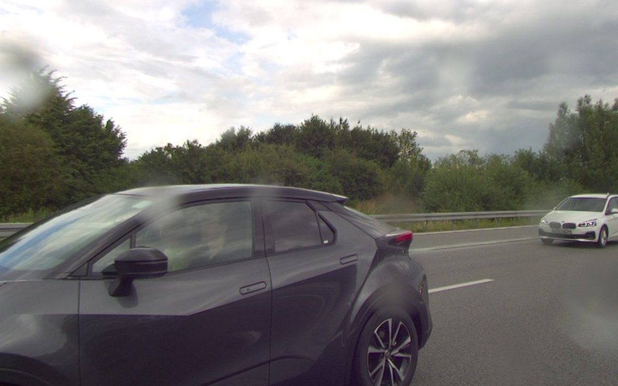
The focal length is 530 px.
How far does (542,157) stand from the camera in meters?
41.7

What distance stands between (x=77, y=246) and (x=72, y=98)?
1100 inches

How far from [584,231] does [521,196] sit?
18.5 metres

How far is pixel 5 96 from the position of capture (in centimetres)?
2756

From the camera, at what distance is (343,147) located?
59246 mm

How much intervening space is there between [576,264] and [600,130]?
129 ft

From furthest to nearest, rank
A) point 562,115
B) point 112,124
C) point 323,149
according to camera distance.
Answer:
point 323,149 → point 562,115 → point 112,124

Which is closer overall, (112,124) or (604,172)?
(112,124)

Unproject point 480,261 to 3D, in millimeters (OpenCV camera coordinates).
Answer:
(3801, 1461, 11968)

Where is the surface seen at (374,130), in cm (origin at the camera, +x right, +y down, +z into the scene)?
(883, -828, 7267)

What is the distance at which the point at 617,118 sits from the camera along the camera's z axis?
47.2 metres

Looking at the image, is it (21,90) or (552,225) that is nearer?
(552,225)

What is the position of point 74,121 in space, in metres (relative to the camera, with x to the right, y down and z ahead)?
(-12.91, -3.75, 28.65)

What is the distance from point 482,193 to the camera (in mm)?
33238

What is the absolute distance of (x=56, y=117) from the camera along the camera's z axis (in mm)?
28289

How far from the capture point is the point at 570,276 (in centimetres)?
994

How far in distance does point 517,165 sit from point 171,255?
1436 inches

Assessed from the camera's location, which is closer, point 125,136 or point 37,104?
point 37,104

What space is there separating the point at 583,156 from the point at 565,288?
47221 millimetres

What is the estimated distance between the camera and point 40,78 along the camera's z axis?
95.6 ft

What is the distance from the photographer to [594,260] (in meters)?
12.0

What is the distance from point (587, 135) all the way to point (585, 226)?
36307 mm

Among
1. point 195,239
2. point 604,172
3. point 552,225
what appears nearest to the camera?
point 195,239
